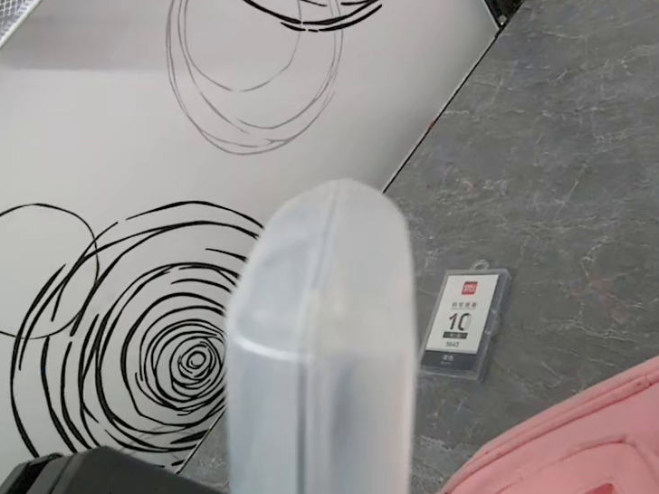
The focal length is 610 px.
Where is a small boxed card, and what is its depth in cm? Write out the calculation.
Location: (468, 327)
Endpoints: (449, 375), (478, 269)
Apparent span = √((478 − 449)² + (375 − 269)²) = 110 px
Actual span ≈ 8.5 cm
Distance = focal length × actual span ÷ apparent span = 610 × 8.5 ÷ 110 = 47.1 cm
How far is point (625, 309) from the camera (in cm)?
40.7
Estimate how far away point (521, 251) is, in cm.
49.0
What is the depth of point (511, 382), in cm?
42.8
